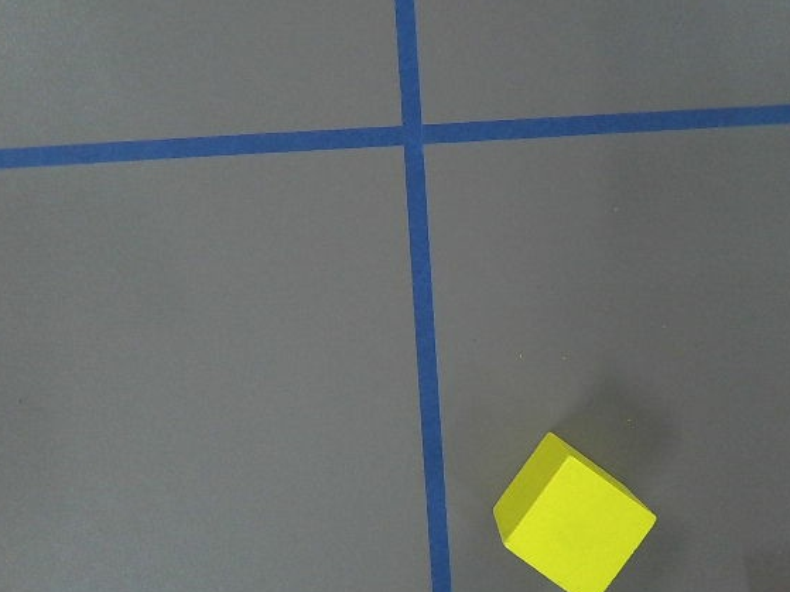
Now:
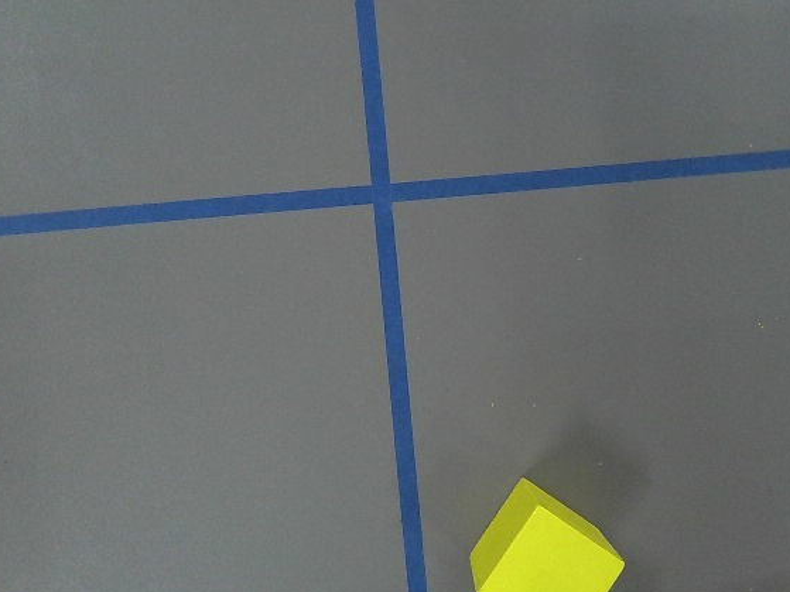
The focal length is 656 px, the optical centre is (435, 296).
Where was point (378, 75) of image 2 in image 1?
[412, 11]
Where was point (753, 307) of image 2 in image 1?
out of view
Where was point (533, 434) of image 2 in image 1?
[561, 388]
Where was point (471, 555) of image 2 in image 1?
[495, 508]
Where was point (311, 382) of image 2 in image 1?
[335, 328]
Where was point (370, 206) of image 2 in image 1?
[401, 148]
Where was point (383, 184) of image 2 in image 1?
[415, 125]
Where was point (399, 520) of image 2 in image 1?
[421, 472]
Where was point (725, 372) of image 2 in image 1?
[761, 330]
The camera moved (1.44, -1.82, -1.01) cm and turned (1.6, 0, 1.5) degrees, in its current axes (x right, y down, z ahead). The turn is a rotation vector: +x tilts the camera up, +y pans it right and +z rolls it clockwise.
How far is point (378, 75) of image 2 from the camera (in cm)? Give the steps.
Same point in image 1: (412, 11)
Lens distortion: small
Corrected for the turn = (412, 11) rotated by (-1.6, 0, -1.5) degrees = (405, 33)
Disparity in y = 33 - 75 = -42 px
Pixels from centre = 33 - 296 = -263 px
Depth = (focal length * move down - pixels from centre * move ahead) / disparity = (656 * (-1.82) - (-263) * (-1.01)) / (-42) = (-1193.92 - 265.63) / (-42) = -1459.55 / (-42) = 34.8 cm
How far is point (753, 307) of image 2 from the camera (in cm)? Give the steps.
Same point in image 1: out of view, so can't triangulate
Estimated depth ≈ 35.0 cm
